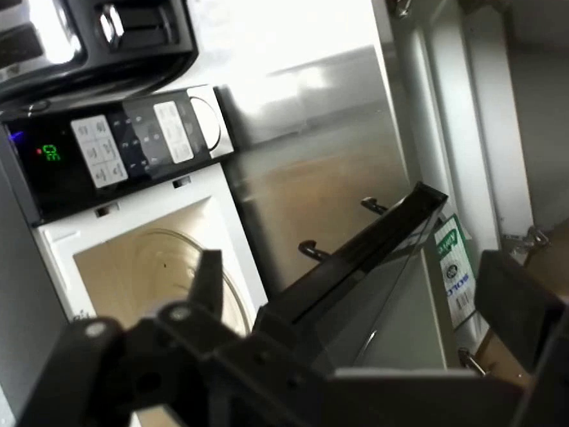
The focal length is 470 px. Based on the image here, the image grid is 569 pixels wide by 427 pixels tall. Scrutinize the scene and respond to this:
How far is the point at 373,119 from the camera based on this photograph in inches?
19.38

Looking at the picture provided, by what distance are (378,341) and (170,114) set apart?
345 millimetres

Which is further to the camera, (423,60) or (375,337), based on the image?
(423,60)

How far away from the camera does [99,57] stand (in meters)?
0.493

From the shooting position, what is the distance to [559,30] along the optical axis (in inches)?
41.39

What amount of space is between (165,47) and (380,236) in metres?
0.346

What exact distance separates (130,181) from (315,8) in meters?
0.259

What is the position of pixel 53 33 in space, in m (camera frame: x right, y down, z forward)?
(-0.240, -0.187, 0.479)

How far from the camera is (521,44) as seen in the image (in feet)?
3.595

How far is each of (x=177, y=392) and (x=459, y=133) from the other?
831mm

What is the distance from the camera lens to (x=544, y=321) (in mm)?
127

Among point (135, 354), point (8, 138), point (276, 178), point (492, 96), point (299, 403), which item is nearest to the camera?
point (299, 403)

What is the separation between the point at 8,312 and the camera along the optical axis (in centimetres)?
51.4

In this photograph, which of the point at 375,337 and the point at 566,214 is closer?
the point at 375,337

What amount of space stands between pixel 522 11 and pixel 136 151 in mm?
981

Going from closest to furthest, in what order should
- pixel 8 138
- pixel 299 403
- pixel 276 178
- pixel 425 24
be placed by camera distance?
pixel 299 403
pixel 8 138
pixel 276 178
pixel 425 24

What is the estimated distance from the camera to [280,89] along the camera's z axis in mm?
544

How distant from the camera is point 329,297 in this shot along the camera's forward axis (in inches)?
11.62

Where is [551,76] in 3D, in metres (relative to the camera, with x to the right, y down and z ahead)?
(0.593, -0.304, 1.086)

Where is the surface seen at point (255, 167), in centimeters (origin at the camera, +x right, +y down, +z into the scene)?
(-3.7, -5.8, 60.1)

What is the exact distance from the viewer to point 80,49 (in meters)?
0.484

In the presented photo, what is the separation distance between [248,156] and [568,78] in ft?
2.771

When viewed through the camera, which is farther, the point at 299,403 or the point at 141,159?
the point at 141,159
